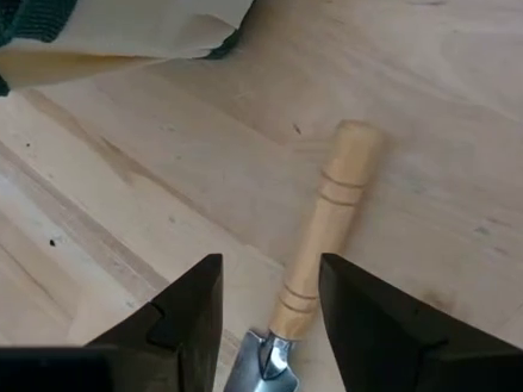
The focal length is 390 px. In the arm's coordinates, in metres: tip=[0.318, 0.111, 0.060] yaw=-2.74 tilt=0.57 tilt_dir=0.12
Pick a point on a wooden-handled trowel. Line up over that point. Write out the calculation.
Wooden-handled trowel: at (262, 383)
Going straight down, the gripper lands at: (317, 233)
Offset right in the image ≈ -0.025 m
Offset up in the image ≈ -0.079 m
Image right, in the arm's axes = (cos(yaw), sin(yaw)) = (cos(-2.74), sin(-2.74)) = (-0.920, -0.391)
Image up, in the arm's axes = (-sin(yaw), cos(yaw)) = (0.391, -0.920)
Move = offset right · image right + offset up · image up = -0.025 · (-0.920, -0.391) + (-0.079) · (0.391, -0.920) = (-0.008, 0.082) m
Target = tip + move = (0.318, 0.111) + (-0.008, 0.082) = (0.310, 0.193) m
Length of the move = √((-0.008)² + 0.082²) = 0.082 m
Lined up already (within 0.02 m)? 0.082 ≥ 0.02, so no
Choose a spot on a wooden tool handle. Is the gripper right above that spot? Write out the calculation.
Wooden tool handle: at (347, 170)
Going straight down, the gripper lands at: (317, 233)
Offset right in the image ≈ 0.010 m
Offset up in the image ≈ 0.024 m
Image right, in the arm's axes = (cos(yaw), sin(yaw)) = (cos(-2.74), sin(-2.74)) = (-0.920, -0.391)
Image up, in the arm's axes = (-sin(yaw), cos(yaw)) = (0.391, -0.920)
Move = offset right · image right + offset up · image up = 0.010 · (-0.920, -0.391) + 0.024 · (0.391, -0.920) = (0.000, -0.026) m
Target = tip + move = (0.318, 0.111) + (0.000, -0.026) = (0.318, 0.085) m
Length of the move = √(0.000² + (-0.026)²) = 0.026 m
Lined up (within 0.02 m)? 0.026 ≥ 0.02, so no
